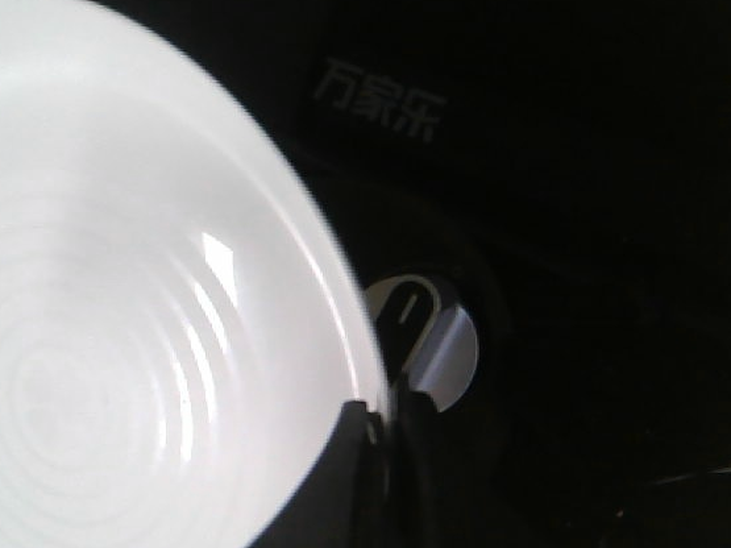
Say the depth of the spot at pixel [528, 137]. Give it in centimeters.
That's 19.5 centimeters.
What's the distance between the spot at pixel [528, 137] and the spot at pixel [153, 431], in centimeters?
About 13.2 centimeters apart.
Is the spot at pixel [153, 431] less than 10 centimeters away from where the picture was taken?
No.
